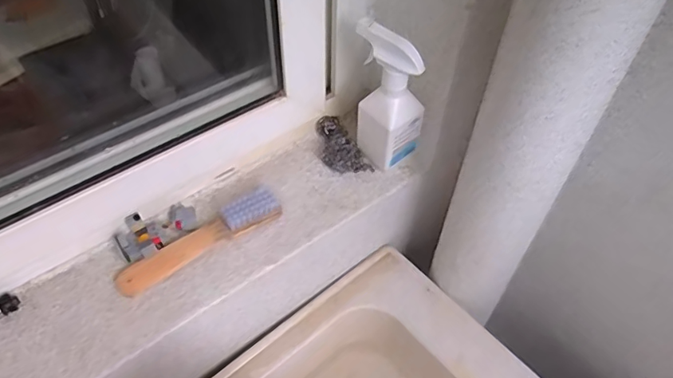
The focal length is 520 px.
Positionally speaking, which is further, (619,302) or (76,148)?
(619,302)

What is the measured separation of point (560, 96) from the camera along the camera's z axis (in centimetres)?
43.9

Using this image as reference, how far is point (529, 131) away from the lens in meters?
0.480

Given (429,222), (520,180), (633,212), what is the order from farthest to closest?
1. (429,222)
2. (633,212)
3. (520,180)

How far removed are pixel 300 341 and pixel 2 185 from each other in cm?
38.9

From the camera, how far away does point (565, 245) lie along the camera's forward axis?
693 mm

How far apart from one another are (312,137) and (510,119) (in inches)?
12.50

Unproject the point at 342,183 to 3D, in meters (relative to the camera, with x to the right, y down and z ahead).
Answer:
(0.008, -0.007, 0.688)

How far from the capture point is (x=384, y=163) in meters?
0.667

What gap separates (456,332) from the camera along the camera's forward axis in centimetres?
70.4

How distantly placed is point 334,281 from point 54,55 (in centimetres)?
127.4

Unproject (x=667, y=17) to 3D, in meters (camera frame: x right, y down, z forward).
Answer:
(0.296, -0.154, 0.462)

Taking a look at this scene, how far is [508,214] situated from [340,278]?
28.4cm

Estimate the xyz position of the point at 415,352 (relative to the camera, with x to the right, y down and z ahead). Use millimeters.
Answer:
(118, 244, 773)

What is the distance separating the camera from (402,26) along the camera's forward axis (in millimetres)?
631

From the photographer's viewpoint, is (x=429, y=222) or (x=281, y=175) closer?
(x=281, y=175)

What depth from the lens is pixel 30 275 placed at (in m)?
0.558

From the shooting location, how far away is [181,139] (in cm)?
57.6

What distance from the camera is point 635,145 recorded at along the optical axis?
54.4cm

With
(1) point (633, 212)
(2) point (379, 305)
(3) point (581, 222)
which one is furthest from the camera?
(2) point (379, 305)

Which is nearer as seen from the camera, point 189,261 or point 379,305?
point 189,261

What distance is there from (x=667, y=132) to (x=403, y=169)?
0.308 meters

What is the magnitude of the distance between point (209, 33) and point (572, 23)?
0.941 meters
